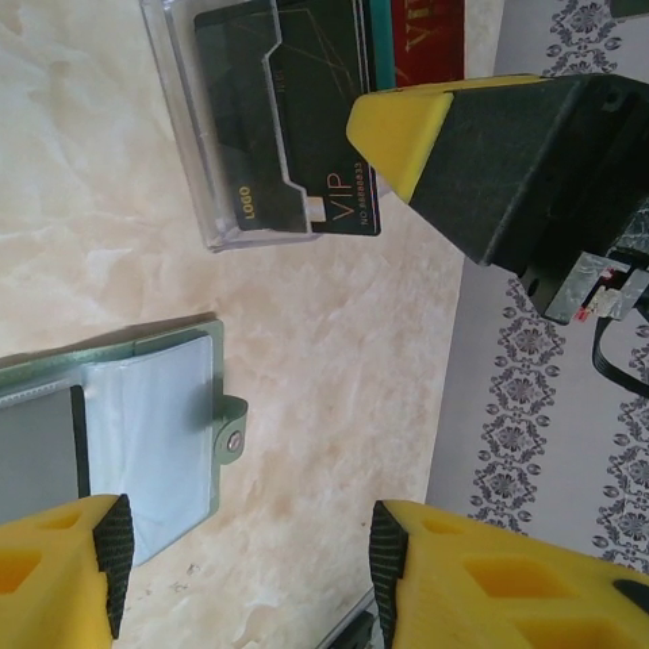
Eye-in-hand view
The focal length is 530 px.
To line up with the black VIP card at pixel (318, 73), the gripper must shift right.
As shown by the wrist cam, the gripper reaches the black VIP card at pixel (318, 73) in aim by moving up.
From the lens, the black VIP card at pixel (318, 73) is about 212 millimetres away.
